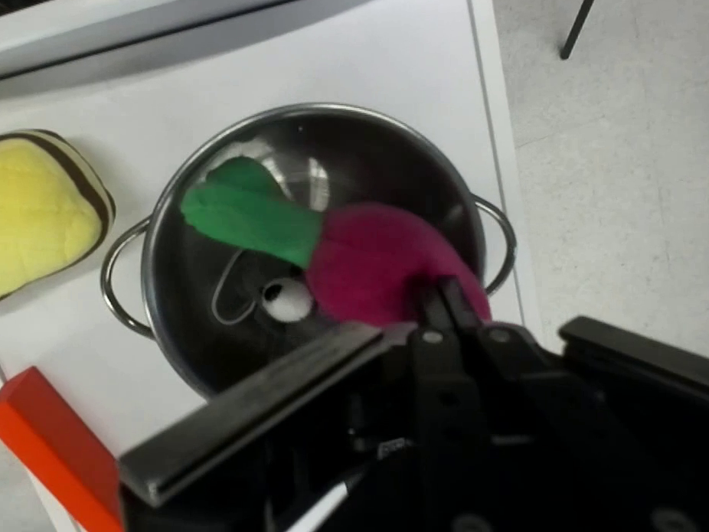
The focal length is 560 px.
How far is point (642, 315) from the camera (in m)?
1.21
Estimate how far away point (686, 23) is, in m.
1.05
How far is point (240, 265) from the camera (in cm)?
23.1
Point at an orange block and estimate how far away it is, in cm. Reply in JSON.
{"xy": [28, 416], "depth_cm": 23.3}
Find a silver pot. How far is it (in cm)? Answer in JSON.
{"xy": [341, 155], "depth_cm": 22.0}
